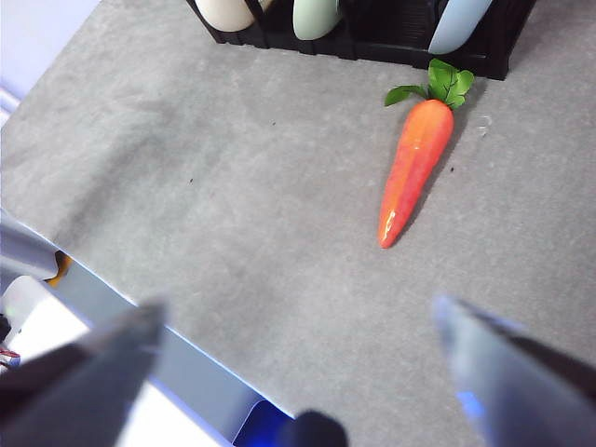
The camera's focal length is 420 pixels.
- Based on this photo, what's the distance between the carrot seen at (414, 168) and the rack seen at (372, 38)? Use a full sentence.
- The distance separating the carrot seen at (414, 168) and the rack seen at (372, 38) is roughly 187 mm.
- How far back is the rack seen at (372, 38) relative to the carrot seen at (414, 168), as seen by the camera? Use a full sentence.
- The rack seen at (372, 38) is more remote from the camera than the carrot seen at (414, 168) by 99 mm.
- Hey, which is nearer the camera, the surface at (400, 150) or the surface at (84, 326)? Use a full sentence.
- Measured from the camera, the closer of the surface at (400, 150) and the surface at (84, 326) is the surface at (400, 150).
